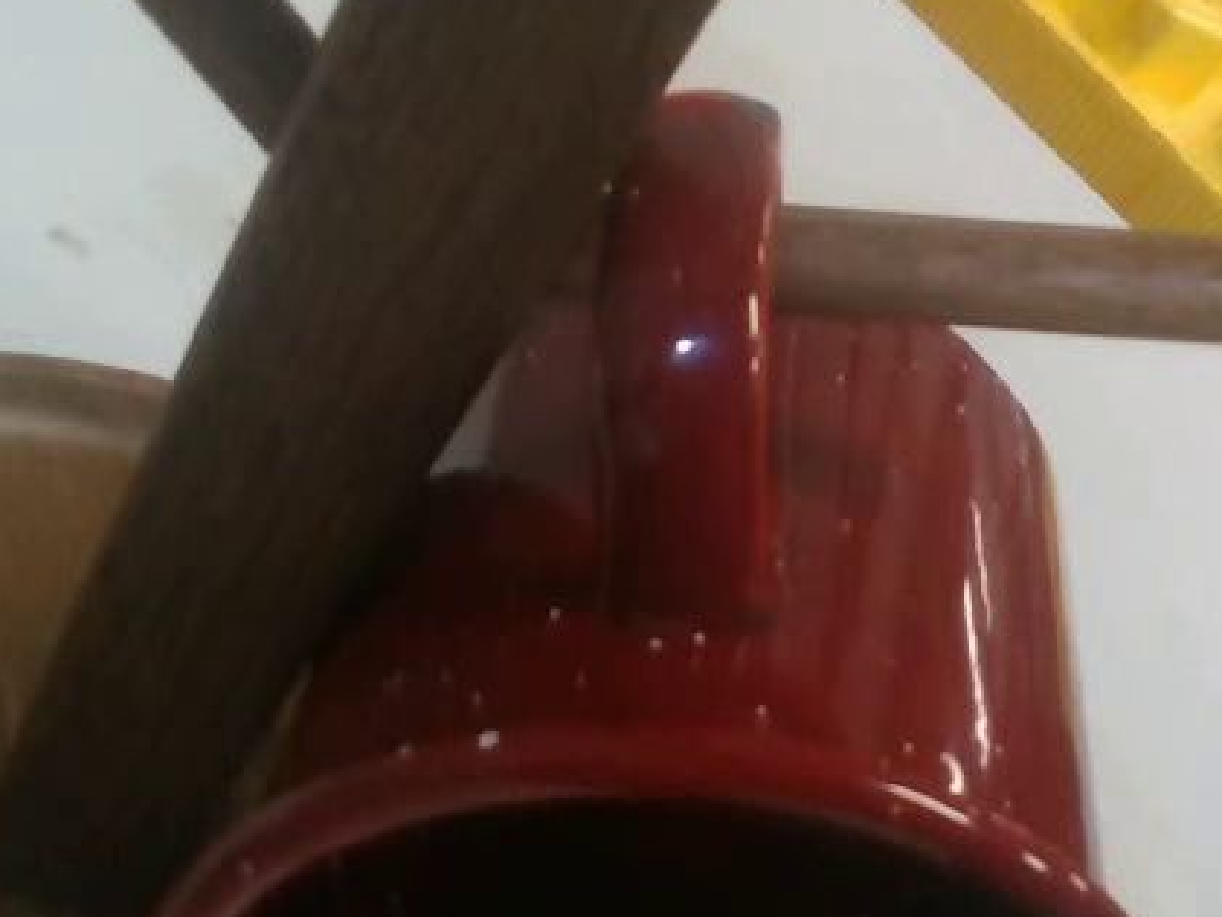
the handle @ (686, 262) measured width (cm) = 1.4
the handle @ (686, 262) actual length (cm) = 4.5
